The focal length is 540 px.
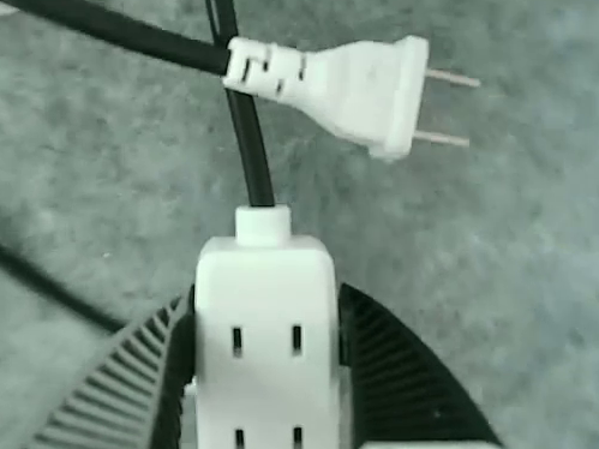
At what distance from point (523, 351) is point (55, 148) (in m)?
0.17

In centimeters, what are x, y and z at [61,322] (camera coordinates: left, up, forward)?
(7.2, -3.0, 16.3)

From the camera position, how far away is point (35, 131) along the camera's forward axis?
152 mm

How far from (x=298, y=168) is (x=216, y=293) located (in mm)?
68

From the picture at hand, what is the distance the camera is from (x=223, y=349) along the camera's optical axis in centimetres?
11.2

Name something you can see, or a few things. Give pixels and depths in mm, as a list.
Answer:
- loose white two-prong plug [367,93]: 119 mm
- white outlet socket [263,385]: 113 mm

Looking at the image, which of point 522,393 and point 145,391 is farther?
point 522,393

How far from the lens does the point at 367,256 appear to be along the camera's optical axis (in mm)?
180

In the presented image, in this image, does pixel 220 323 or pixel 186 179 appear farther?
pixel 186 179

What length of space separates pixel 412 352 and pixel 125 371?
52 mm

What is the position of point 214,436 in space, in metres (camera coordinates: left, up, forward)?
(0.018, -0.044, 0.113)

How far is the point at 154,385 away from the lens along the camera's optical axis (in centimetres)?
9.3

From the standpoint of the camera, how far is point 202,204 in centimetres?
16.3

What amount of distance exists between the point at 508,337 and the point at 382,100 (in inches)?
4.44

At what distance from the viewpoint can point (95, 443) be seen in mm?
81

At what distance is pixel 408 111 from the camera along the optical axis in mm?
120

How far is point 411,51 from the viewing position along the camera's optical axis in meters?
0.12

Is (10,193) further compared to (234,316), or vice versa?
(10,193)
